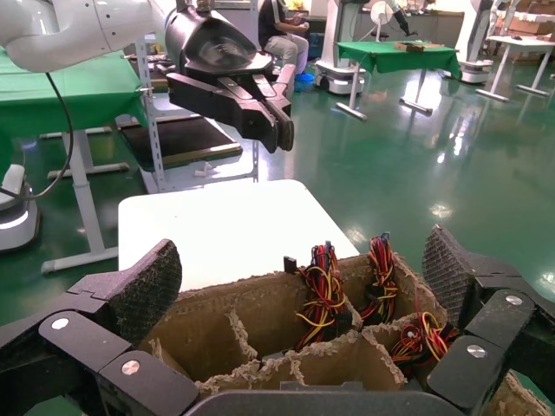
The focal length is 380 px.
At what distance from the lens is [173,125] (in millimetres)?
2210

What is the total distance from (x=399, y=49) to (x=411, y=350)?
3807 millimetres

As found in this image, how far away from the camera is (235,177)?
72.23 inches

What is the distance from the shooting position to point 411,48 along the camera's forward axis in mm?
3695

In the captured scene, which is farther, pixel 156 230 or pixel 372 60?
pixel 372 60

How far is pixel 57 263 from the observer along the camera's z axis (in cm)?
165.7

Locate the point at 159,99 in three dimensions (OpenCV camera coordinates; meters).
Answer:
(-0.515, -0.473, 1.642)

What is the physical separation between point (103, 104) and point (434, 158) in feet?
8.397

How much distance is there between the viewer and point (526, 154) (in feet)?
10.514

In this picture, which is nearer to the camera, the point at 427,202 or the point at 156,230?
the point at 156,230

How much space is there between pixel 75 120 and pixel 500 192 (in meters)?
2.632

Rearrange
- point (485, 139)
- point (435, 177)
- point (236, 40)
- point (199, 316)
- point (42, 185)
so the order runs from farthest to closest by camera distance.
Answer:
1. point (485, 139)
2. point (435, 177)
3. point (42, 185)
4. point (199, 316)
5. point (236, 40)

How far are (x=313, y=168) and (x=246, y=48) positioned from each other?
2.496m

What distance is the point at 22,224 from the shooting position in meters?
1.793

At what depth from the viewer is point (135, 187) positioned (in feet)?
7.783

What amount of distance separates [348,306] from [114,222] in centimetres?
186.4

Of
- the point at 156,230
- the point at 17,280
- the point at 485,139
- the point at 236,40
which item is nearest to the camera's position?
the point at 236,40

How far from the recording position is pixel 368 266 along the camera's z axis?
0.527 meters

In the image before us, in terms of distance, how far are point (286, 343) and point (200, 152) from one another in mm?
1510

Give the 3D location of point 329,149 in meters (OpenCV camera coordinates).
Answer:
(0.432, -0.482, 3.126)

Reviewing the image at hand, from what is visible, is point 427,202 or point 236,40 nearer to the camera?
point 236,40

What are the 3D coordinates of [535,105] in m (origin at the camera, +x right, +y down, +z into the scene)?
(2.979, -1.187, 4.354)

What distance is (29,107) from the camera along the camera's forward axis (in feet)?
4.088
